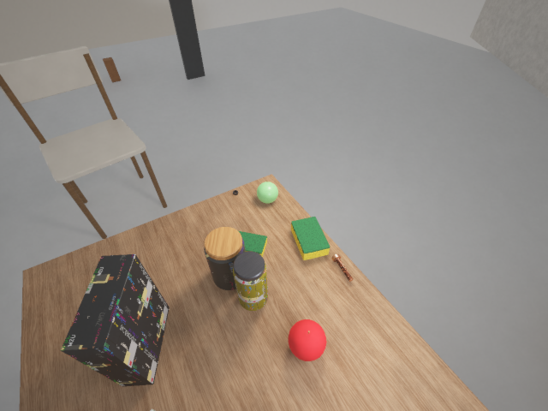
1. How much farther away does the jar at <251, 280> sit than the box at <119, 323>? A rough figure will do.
11 centimeters
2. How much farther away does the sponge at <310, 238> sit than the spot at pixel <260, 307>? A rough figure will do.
10 centimeters
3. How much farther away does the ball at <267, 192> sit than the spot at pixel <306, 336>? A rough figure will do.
30 centimeters
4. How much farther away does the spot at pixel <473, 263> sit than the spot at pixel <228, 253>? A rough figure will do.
93 centimeters
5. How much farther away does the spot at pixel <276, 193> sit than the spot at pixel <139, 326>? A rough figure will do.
36 centimeters
